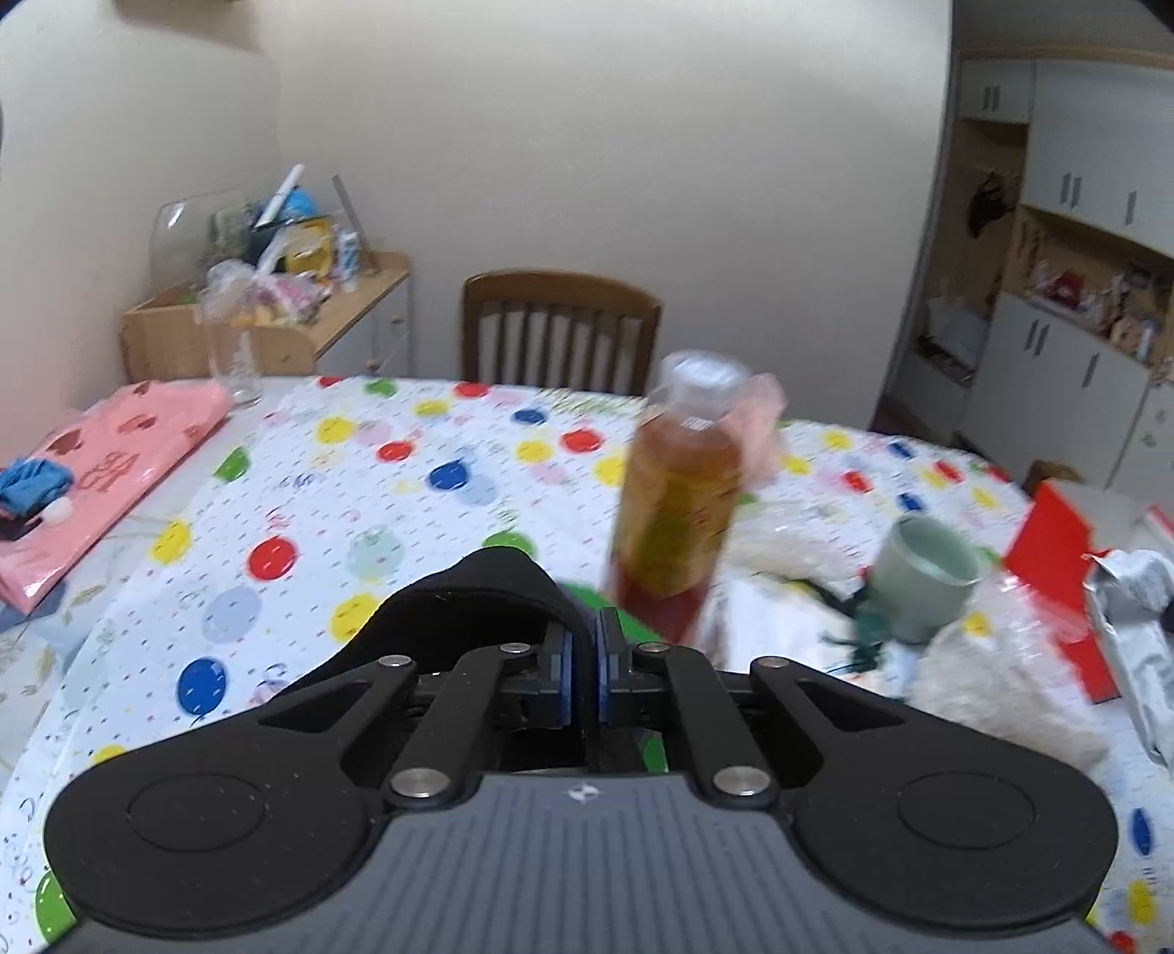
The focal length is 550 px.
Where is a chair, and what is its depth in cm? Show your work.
Position in the image: (560, 330)
Endpoints: (461, 322), (656, 339)
Apparent size = √((656 − 461)² + (339 − 322)²) = 196 px
Physical size ≈ 43.9 cm
Depth = focal length × physical size / apparent size = 550 × 43.9 / 196 = 123.2 cm
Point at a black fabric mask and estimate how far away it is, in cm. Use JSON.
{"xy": [469, 595], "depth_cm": 13.7}
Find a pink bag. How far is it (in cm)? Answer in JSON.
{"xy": [110, 469], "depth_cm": 40.4}
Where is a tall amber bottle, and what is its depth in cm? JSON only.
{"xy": [679, 500], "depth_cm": 26.9}
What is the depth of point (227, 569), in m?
0.35
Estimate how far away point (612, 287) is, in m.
1.14
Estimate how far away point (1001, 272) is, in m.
1.95
